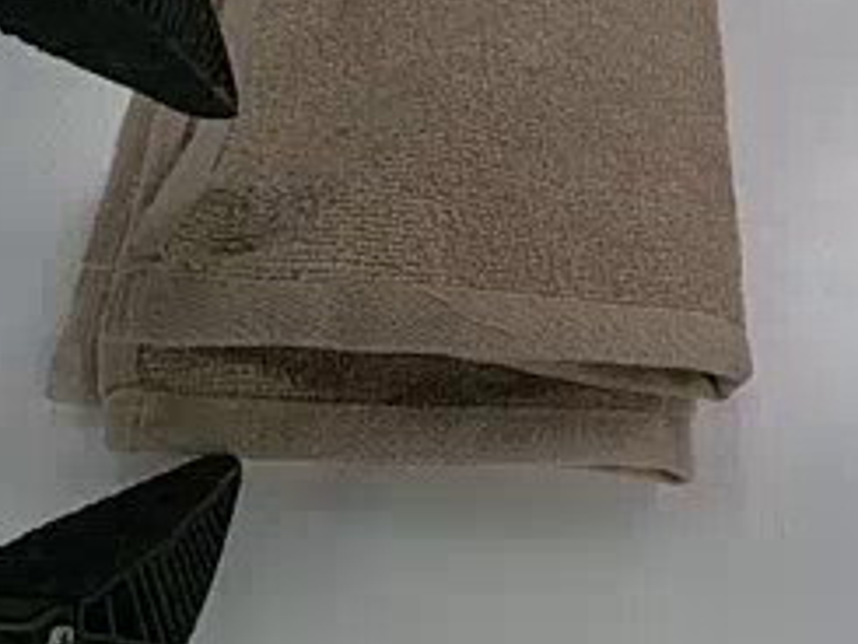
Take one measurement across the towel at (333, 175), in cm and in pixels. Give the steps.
True size ≈ 17.5 cm
Opposite edges: (110, 175), (730, 175)
Apparent size = 730 - 110 = 620 px
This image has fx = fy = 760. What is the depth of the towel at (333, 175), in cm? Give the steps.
Depth = focal length * true size / apparent size = 760 * 17.5 / 620 = 21.5 cm
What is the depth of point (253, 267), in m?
0.195
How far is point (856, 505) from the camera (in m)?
0.230
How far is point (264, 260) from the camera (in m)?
0.196
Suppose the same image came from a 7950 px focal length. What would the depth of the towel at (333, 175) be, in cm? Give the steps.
Depth = focal length * true size / apparent size = 7950 * 17.5 / 620 = 224.4 cm
